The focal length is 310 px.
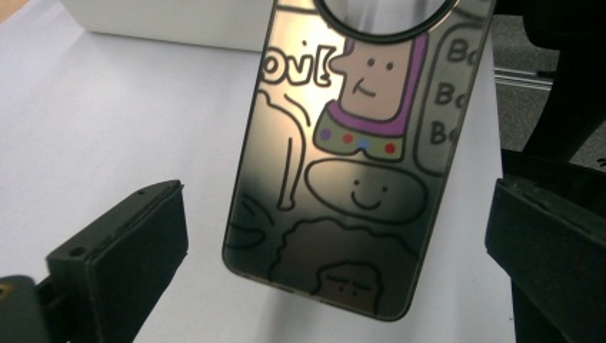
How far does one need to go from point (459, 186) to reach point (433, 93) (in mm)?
120

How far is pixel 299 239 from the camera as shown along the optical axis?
0.410 feet

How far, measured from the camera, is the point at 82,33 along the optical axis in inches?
12.47

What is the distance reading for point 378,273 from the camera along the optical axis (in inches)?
4.71

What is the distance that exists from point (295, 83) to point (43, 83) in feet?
0.94

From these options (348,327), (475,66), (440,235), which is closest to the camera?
(475,66)

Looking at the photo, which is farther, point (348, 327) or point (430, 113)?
point (348, 327)

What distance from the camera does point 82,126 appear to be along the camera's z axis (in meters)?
0.25

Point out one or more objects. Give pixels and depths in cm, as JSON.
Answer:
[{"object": "phone case", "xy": [336, 163], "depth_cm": 12.0}]

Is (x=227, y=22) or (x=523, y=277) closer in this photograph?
(x=523, y=277)

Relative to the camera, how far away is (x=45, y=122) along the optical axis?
25.5 centimetres

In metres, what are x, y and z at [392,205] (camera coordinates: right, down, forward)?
(0.033, 0.013, 0.117)

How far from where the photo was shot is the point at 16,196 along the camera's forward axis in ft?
0.72

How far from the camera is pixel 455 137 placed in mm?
110

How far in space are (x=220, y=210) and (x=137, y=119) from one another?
115 mm

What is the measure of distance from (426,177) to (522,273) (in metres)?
0.04

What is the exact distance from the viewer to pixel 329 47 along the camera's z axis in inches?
4.61

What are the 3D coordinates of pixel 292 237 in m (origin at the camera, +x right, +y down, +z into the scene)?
(-0.004, 0.027, 0.125)
